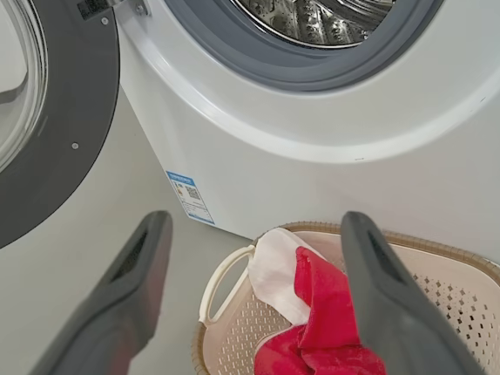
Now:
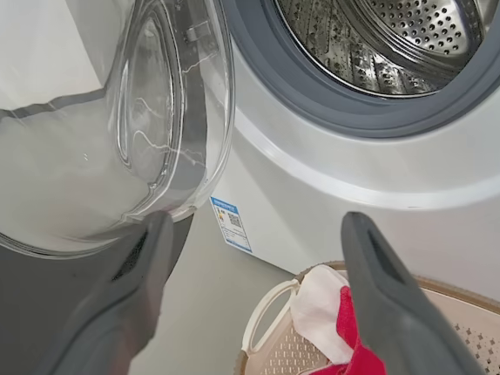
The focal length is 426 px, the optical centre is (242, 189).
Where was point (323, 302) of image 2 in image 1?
[280, 264]
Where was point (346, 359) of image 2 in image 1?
[305, 319]
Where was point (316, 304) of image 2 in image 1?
[273, 268]
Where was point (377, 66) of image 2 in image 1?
[326, 22]
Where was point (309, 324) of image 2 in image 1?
[269, 289]
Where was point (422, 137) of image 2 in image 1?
[361, 84]
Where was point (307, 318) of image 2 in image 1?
[266, 283]
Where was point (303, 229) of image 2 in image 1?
[259, 195]
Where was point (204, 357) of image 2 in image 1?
[171, 334]
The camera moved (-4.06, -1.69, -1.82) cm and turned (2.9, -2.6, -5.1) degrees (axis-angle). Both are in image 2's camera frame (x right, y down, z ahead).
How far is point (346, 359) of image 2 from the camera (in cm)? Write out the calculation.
Same point in image 1: (305, 319)
Lens distortion: small
Corrected for the turn = (305, 319) rotated by (-2.9, 2.6, 5.1) degrees = (313, 350)
Disparity in x = 313 - 346 = -33 px
Pixels from centre = 313 - 242 = 71 px
Depth = (focal length · move right - pixels from centre · move ahead) / disparity = (426 · (-4.06) - 71 · (-1.82)) / (-33) = (-1729.56 - (-129.22)) / (-33) = -1600.34 / (-33) = 48.5 cm
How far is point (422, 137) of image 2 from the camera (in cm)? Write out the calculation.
Same point in image 1: (361, 84)
Lens distortion: small
Corrected for the turn = (361, 84) rotated by (-2.9, 2.6, 5.1) degrees = (389, 117)
Disparity in x = 389 - 422 = -33 px
Pixels from centre = 389 - 242 = 147 px
Depth = (focal length · move right - pixels from centre · move ahead) / disparity = (426 · (-4.06) - 147 · (-1.82)) / (-33) = (-1729.56 - (-267.54)) / (-33) = -1462.02 / (-33) = 44.3 cm
